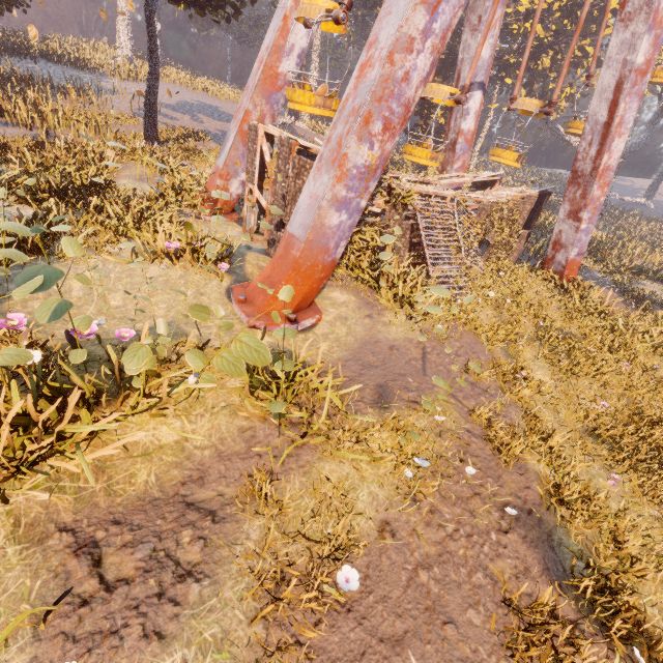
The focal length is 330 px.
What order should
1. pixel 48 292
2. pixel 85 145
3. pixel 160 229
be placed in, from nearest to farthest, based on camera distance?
pixel 48 292 → pixel 160 229 → pixel 85 145

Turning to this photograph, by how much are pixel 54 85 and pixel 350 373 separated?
3306cm

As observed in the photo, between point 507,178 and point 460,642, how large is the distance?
70.4 meters

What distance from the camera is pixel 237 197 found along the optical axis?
48.5 ft

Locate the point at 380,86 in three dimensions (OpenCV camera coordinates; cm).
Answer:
(108, -538, 728)

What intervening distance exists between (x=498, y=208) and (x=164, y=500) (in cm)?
1627

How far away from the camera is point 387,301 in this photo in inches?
408

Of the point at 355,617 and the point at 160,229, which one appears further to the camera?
the point at 160,229

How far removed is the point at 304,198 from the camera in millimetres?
8609

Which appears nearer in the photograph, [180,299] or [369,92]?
[369,92]

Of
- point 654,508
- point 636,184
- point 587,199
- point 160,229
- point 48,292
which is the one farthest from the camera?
point 636,184

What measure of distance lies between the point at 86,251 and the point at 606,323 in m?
18.2

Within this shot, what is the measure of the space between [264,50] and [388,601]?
16.5 meters

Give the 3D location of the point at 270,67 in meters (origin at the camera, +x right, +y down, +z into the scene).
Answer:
(-2.26, -9.81, 12.34)

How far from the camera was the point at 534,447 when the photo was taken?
690 cm

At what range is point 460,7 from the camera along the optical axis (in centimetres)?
730

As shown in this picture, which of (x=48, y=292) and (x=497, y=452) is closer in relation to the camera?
(x=497, y=452)

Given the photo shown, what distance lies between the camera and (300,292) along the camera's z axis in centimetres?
872

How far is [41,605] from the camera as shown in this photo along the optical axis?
329 cm

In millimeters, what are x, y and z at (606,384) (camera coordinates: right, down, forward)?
(8252, 1601, 9945)

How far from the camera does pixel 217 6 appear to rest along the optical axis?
19562 millimetres

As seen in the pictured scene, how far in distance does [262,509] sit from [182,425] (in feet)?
6.84

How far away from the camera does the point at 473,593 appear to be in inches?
172
